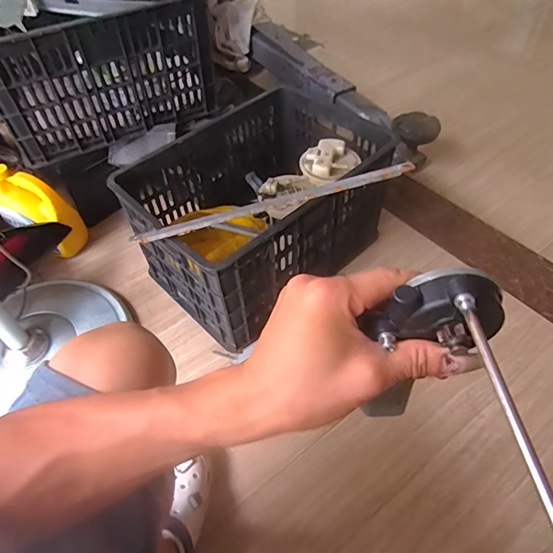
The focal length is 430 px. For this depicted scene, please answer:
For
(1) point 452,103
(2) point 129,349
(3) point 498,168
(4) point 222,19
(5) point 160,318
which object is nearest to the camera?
(2) point 129,349

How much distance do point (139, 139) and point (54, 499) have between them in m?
0.900

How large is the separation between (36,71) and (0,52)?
2.99 inches

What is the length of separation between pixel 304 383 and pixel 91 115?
36.04 inches

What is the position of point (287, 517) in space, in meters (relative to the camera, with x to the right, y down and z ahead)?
(0.017, 0.378, 0.682)

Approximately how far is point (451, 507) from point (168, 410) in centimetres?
62.6

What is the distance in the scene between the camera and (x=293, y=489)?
27.74 inches

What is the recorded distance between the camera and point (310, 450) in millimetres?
730

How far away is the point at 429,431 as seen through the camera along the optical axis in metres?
0.757

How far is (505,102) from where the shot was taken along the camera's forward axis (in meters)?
1.384

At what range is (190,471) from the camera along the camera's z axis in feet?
2.201

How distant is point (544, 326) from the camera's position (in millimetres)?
873

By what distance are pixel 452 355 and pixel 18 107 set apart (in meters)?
0.930

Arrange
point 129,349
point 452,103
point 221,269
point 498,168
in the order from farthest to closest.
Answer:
point 452,103 > point 498,168 > point 221,269 > point 129,349

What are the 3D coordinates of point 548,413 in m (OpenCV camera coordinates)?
(0.475, 0.240, 0.768)

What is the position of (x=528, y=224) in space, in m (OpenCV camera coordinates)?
(0.611, -0.126, 1.052)

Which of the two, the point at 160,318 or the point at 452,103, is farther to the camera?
the point at 452,103

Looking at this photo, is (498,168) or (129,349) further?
(498,168)

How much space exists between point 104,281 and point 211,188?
1.105 ft

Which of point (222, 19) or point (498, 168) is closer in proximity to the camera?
point (498, 168)

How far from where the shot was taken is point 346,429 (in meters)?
0.739

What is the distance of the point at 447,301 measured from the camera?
0.235 metres

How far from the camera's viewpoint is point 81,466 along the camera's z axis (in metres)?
0.260
